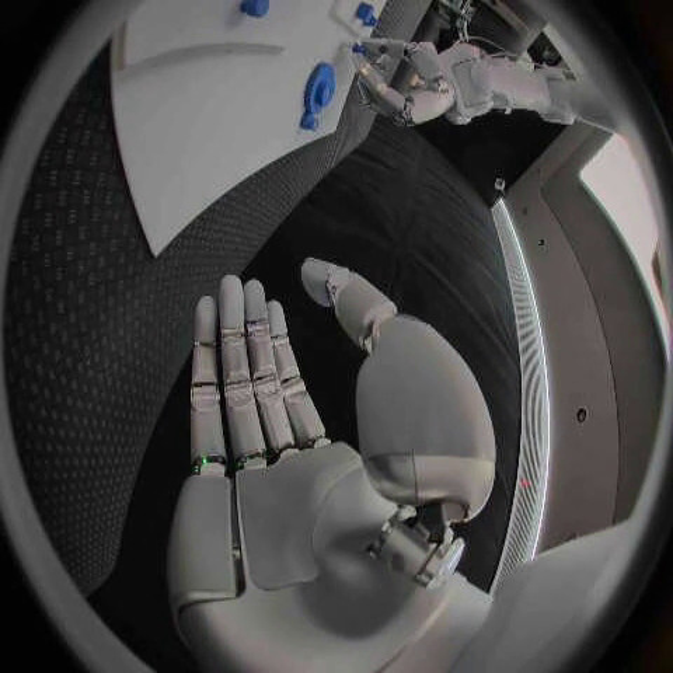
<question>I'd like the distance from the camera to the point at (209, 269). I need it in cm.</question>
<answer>20.6 cm</answer>
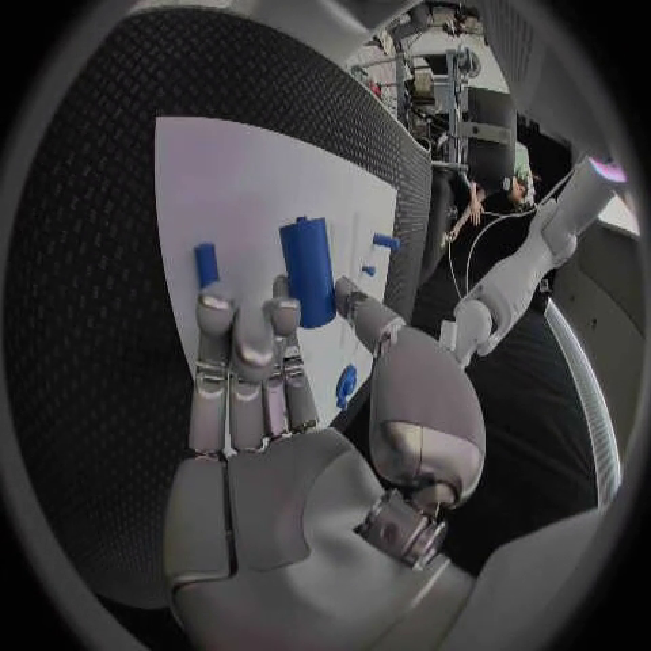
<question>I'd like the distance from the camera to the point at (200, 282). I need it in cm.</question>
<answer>11.8 cm</answer>
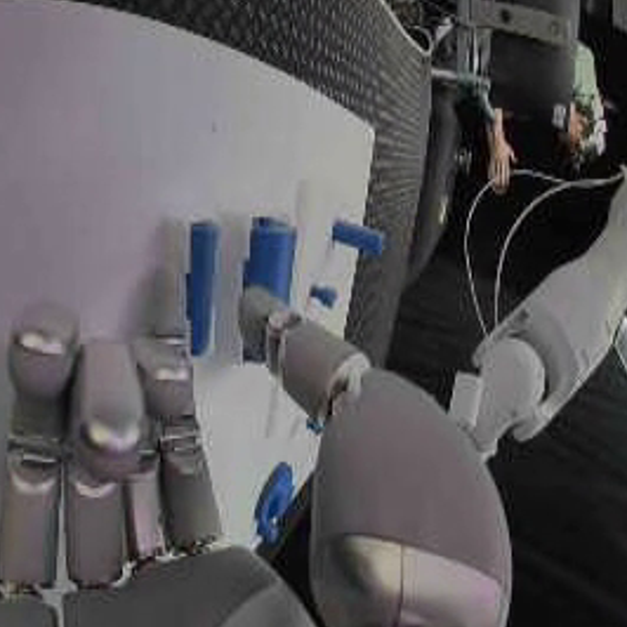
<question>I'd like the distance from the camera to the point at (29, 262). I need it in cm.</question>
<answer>7.4 cm</answer>
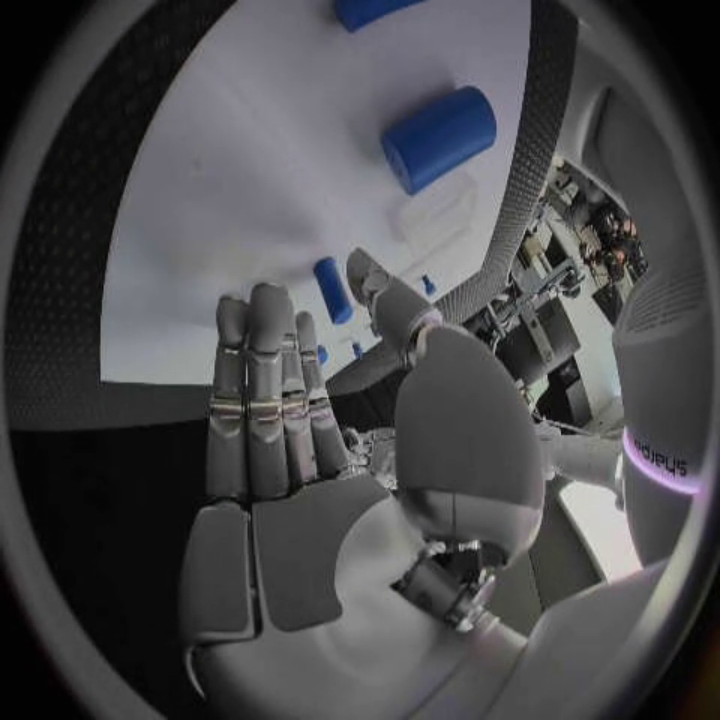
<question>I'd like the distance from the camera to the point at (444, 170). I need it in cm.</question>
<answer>8.1 cm</answer>
